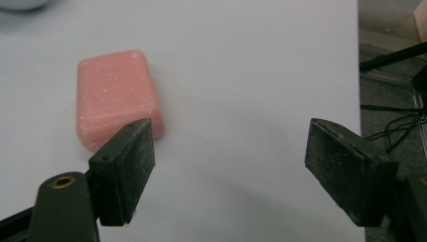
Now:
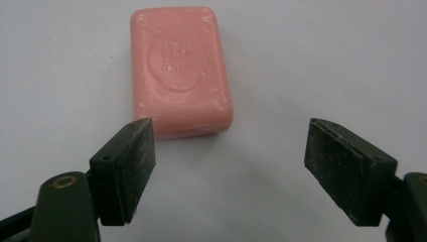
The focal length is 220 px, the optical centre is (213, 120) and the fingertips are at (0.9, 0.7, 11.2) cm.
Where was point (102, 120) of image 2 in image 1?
[56, 148]
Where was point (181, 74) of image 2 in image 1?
[114, 92]
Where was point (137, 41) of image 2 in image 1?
[81, 78]
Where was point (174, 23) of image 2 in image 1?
[110, 62]
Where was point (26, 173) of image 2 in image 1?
out of view
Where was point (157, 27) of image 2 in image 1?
[96, 67]
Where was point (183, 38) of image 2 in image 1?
[117, 70]
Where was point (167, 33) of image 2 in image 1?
[104, 69]
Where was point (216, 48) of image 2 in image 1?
[143, 72]
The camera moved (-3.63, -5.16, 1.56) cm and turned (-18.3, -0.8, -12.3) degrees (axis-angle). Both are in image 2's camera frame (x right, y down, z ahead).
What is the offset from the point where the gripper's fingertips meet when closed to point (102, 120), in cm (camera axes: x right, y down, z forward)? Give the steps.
Match in image 1: (56, 148)
Lens distortion: small
Corrected for the turn = (56, 148) rotated by (18.3, 0.8, 12.3) degrees = (60, 43)
Disparity in y = 43 − 120 = -77 px
Pixels from centre = 43 − 120 = -77 px
Depth = (focal length × move down − pixels from centre × move ahead) / disparity = (220 × (-5.16) − (-77) × 1.56) / (-77) = (-1135.2 − (-120.12)) / (-77) = -1015.08 / (-77) = 13.2 cm
Right of the camera = (x − centre x) × depth / focal length = (102 − 213) × 13.2 / 220 = -6.7 cm
Down from the camera = (y − centre y) × depth / focal length = (120 − 120) × 13.2 / 220 = 0.0 cm
From the fingertips = (right, down, depth) − fingertips = (-6.7, 0.0, 13.2) − (0.9, 0.7, 11.2) = (-7.6, -0.7, 2.0) cm
Would closing now pinch that exact spot? no
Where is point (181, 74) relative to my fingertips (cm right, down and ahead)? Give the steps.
Match in image 1: (114, 92)
Lens distortion: small
Corrected for the turn = (114, 92) rotated by (18.3, 0.8, 12.3) degrees = (124, -8)
Disparity in y = -8 − 74 = -82 px
Pixels from centre = -8 − 120 = -128 px
Depth = (focal length × move down − pixels from centre × move ahead) / disparity = (220 × (-5.16) − (-128) × 1.56) / (-82) = (-1135.2 − (-199.68)) / (-82) = -935.52 / (-82) = 11.4 cm
Right of the camera = (x − centre x) × depth / focal length = (181 − 213) × 11.4 / 220 = -1.7 cm
Down from the camera = (y − centre y) × depth / focal length = (74 − 120) × 11.4 / 220 = -2.4 cm
From the fingertips = (right, down, depth) − fingertips = (-1.7, -2.4, 11.4) − (0.9, 0.7, 11.2) = (-2.6, -3.1, 0.2) cm
Would closing now pinch that exact spot? no
